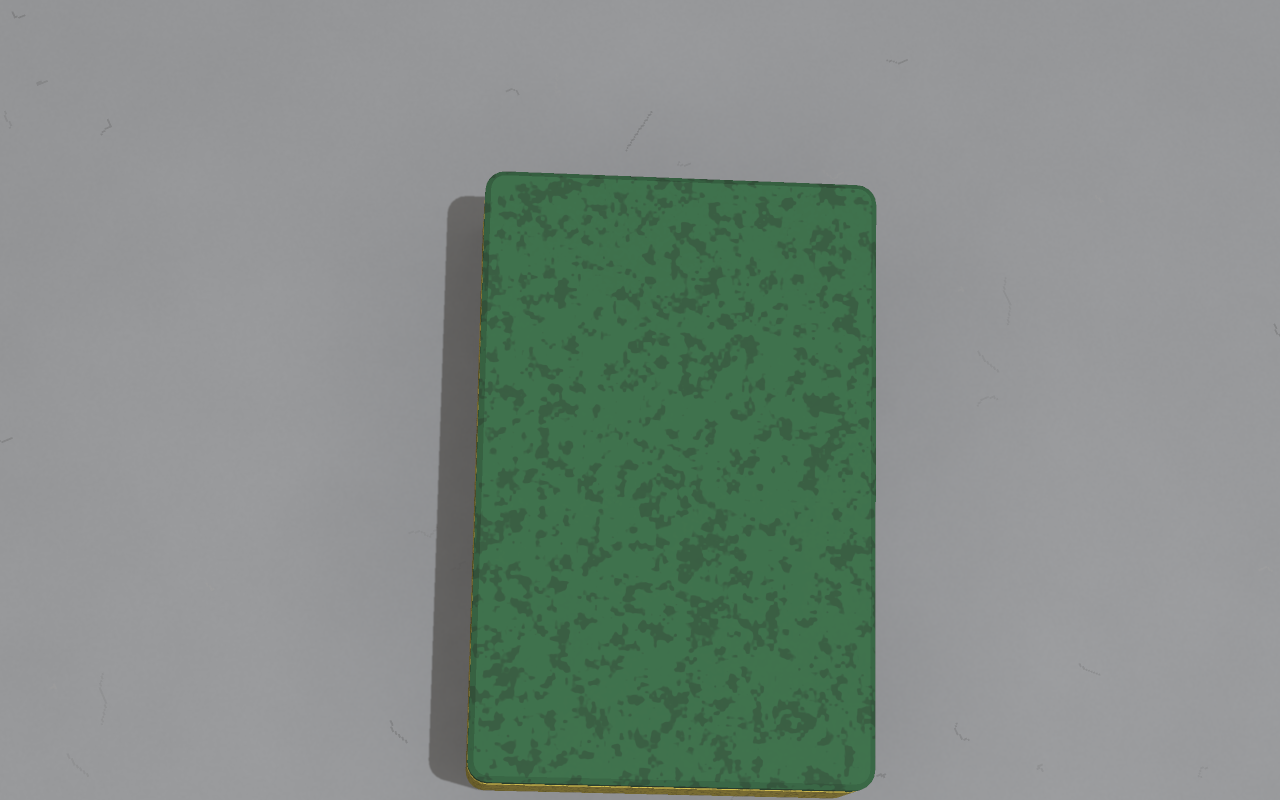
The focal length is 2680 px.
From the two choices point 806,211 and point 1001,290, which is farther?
point 1001,290

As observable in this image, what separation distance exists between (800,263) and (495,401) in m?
0.060

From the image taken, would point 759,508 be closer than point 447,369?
Yes

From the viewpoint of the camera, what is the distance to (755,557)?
0.464 m

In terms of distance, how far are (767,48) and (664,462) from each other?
0.094m

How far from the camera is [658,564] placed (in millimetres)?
463

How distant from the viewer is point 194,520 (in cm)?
48.9

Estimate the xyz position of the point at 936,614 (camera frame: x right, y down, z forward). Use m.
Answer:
(0.055, 0.040, 0.496)

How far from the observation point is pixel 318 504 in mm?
491

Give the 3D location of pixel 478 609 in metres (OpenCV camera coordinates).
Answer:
(-0.028, 0.036, 0.459)

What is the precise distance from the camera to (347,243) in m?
0.501

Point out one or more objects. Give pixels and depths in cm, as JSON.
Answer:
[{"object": "sponge", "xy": [674, 488], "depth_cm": 46.5}]

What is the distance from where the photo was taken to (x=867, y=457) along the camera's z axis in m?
0.469

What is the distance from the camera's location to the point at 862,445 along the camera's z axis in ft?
1.540

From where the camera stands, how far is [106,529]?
0.487m

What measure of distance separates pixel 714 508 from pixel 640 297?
0.040 metres

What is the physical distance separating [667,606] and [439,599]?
0.050 m
